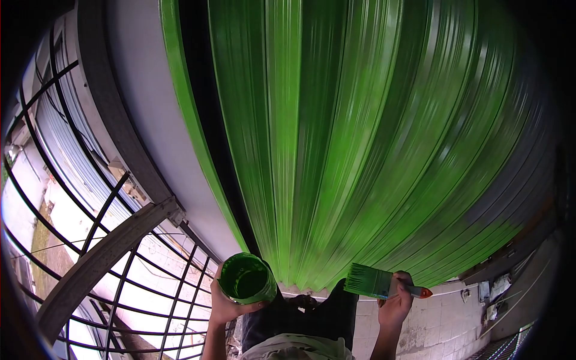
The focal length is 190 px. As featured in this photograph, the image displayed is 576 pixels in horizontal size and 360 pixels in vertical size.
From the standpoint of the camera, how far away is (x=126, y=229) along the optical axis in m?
0.388

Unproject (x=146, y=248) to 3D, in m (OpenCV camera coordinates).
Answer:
(-1.888, 0.834, 1.867)

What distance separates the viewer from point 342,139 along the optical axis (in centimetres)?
41.8

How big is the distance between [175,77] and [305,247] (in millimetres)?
938

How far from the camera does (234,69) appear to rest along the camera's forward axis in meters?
0.305

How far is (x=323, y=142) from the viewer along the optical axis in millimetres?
450

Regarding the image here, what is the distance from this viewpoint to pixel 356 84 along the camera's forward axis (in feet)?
1.000

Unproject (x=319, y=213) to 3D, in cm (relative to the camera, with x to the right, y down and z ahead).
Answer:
(12.6, 10.0, 68.7)

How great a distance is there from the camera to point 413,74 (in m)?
0.257

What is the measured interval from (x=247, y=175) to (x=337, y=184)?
26.0cm

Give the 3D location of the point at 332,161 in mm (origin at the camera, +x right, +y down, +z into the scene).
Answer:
(126, -69, 484)

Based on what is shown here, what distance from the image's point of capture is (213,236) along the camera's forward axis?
823 mm

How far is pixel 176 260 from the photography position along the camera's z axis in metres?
1.880

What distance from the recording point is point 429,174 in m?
0.440

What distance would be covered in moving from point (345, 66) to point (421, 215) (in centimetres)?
56.7

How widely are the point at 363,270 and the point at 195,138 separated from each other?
423mm

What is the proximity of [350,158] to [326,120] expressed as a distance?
0.106m

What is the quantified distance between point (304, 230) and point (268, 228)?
162 mm
